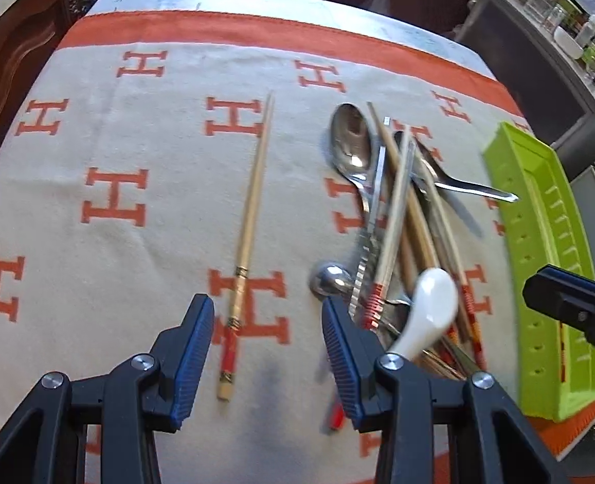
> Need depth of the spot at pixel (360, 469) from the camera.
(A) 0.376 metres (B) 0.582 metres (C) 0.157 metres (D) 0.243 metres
C
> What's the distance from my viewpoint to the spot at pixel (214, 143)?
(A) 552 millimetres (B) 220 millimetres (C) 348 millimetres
B
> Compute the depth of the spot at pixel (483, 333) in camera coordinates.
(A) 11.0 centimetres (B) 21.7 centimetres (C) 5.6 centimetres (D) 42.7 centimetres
B
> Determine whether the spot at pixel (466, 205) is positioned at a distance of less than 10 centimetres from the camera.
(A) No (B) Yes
A
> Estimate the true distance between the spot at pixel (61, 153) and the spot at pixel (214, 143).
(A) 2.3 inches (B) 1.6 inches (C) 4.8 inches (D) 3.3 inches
C
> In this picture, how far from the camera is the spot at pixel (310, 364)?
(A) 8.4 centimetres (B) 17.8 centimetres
B
